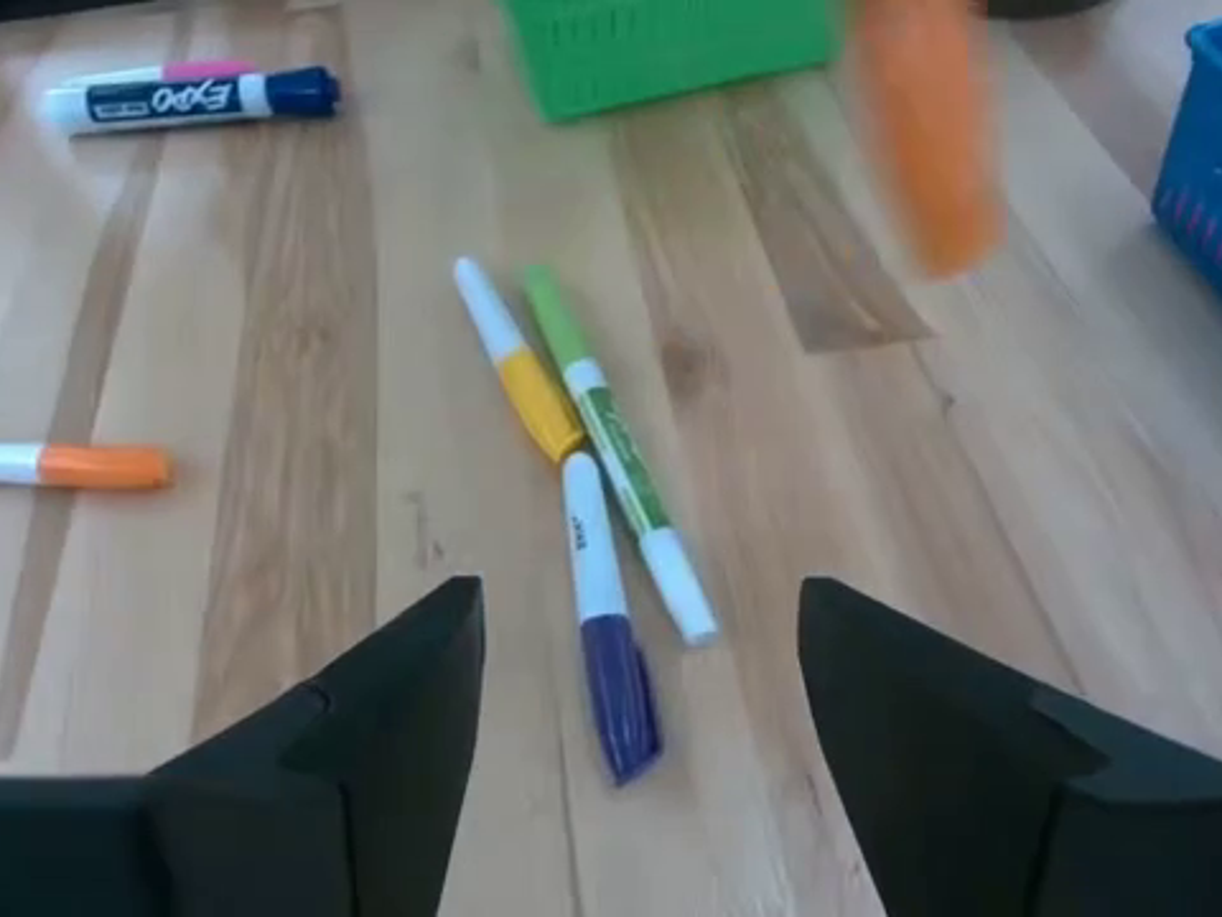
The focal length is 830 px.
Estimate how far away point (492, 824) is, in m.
0.18
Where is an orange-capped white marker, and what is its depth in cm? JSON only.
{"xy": [3, 462], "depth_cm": 23.9}
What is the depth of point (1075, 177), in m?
0.28
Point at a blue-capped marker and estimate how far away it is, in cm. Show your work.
Location: (296, 92)
Edge pixels: (41, 111), (338, 90)
Apparent size = √((338 - 41)² + (111 - 90)²) = 298 px
Physical size ≈ 12.6 cm
Distance from the camera = focal length × physical size / apparent size = 830 × 12.6 / 298 = 35.1 cm
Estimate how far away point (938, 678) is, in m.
0.07
